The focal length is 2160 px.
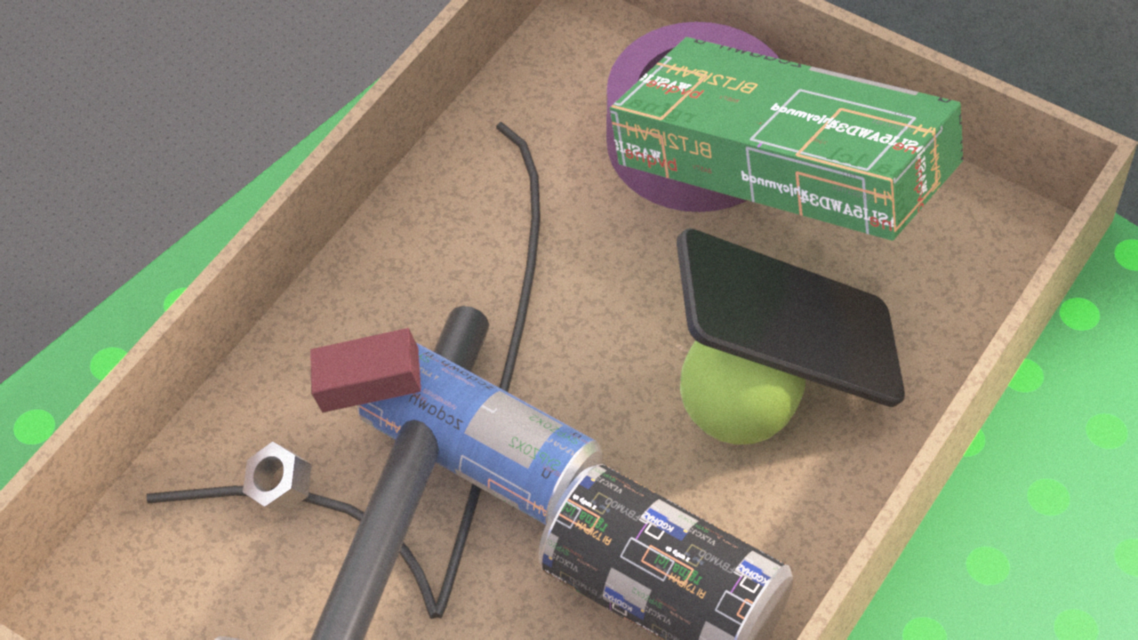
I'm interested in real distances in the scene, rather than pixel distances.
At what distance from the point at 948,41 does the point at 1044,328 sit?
1.675ft

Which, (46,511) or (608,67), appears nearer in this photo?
(46,511)

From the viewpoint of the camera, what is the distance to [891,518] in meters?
1.109

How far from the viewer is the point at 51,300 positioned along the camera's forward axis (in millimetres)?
2300

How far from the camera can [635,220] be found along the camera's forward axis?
1.312 meters

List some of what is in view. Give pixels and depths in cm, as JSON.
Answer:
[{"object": "phone", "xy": [789, 318], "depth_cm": 118.1}, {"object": "nut", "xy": [265, 473], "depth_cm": 119.7}]

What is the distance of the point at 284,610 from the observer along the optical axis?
1.164 metres

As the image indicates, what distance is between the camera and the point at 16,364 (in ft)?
7.395

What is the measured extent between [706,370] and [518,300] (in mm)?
153

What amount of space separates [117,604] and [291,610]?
0.310 ft

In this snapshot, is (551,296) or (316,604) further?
(551,296)

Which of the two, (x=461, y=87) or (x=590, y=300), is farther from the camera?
(x=461, y=87)

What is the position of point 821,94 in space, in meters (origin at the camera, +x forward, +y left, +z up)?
(1.221, -0.143, 0.128)

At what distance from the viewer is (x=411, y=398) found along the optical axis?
117.8 centimetres

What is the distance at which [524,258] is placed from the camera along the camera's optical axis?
129.7cm

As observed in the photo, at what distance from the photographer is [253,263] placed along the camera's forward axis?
123.5 cm

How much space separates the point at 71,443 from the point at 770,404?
37.6 cm

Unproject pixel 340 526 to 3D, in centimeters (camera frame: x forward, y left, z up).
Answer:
(119.3, 12.6, -11.4)
